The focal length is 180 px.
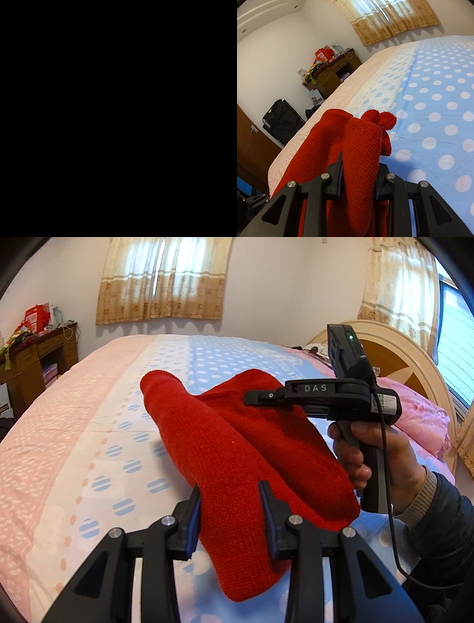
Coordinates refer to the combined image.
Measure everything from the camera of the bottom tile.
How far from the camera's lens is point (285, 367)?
787 millimetres

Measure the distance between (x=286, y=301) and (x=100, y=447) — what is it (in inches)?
98.41

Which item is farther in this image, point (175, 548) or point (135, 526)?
point (135, 526)

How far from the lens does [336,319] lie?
4.180 ft

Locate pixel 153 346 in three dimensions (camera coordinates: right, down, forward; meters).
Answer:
(-0.407, -0.485, 0.789)

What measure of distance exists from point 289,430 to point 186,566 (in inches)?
6.66

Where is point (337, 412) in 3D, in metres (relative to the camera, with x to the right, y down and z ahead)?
(0.095, -0.024, 0.142)

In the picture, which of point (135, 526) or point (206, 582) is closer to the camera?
point (206, 582)

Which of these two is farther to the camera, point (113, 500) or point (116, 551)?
point (113, 500)

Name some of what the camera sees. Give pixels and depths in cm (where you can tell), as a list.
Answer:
- pink quilt (421,418)
- bed (89,445): 25.0 cm

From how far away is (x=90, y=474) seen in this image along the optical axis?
0.21m

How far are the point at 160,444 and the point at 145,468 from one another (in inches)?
2.20

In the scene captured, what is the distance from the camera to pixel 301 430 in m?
0.15

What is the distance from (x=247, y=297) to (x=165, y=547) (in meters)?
2.37

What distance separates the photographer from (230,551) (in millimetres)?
84

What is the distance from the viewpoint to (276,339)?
208.9 cm

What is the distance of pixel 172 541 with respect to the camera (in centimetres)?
6.5

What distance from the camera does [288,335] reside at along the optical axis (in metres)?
2.09
